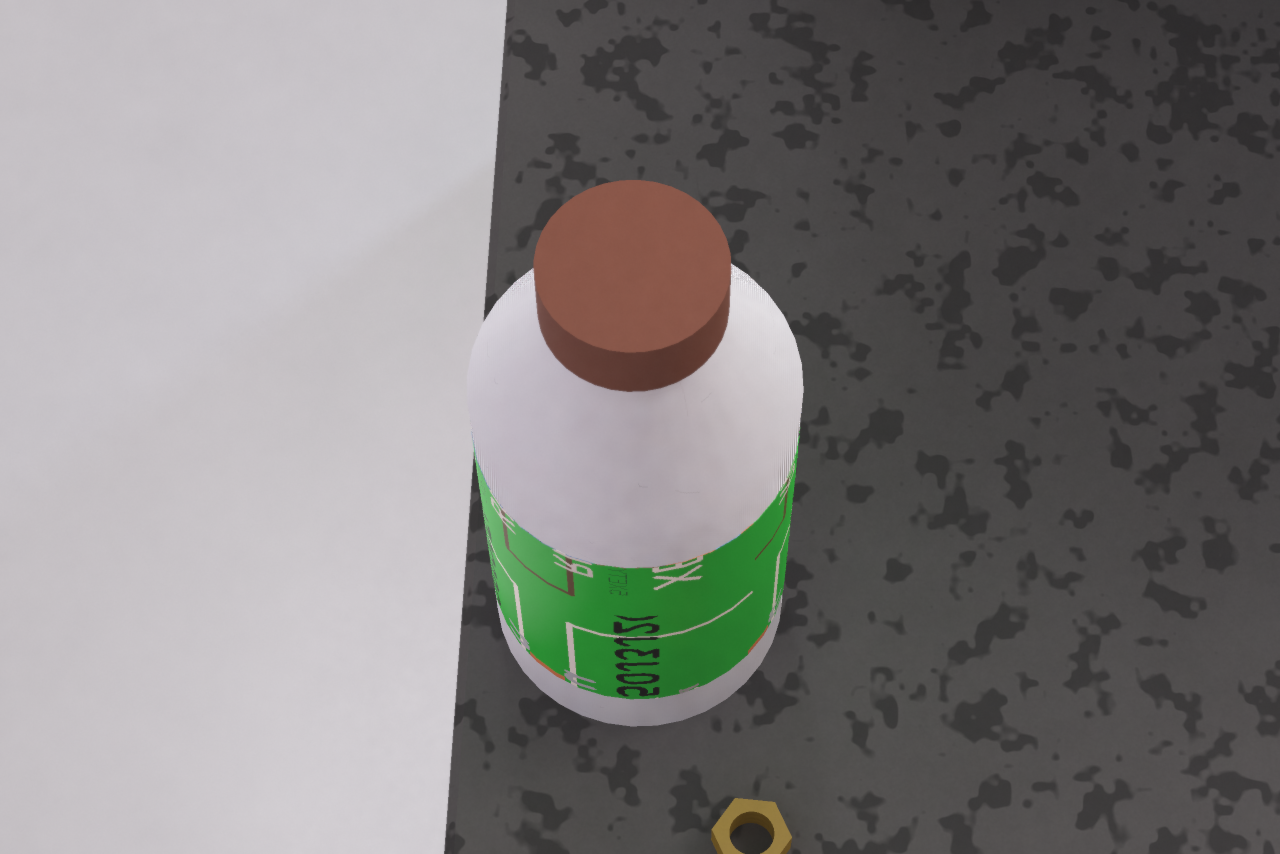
- is the bottle seen at (636, 458) further away than 20cm from cam
Answer in JSON.
- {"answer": true}
- what is distance of the surface at (553, 348) to the camera
Answer in centimeters. Answer in JSON.
- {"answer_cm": 41.4}
- Which lies at a shorter distance from the camera: the surface at (632, 349) or the nut seen at (751, 814)? Answer in JSON.
- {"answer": "surface at (632, 349)"}
